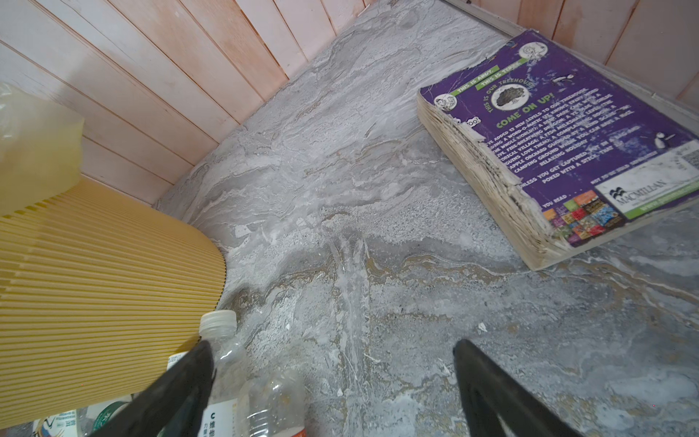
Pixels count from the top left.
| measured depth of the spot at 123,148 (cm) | 47.6 |
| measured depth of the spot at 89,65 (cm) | 37.8 |
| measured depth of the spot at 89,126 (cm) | 43.2 |
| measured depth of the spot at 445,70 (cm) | 30.7 |
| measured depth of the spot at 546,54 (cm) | 23.3 |
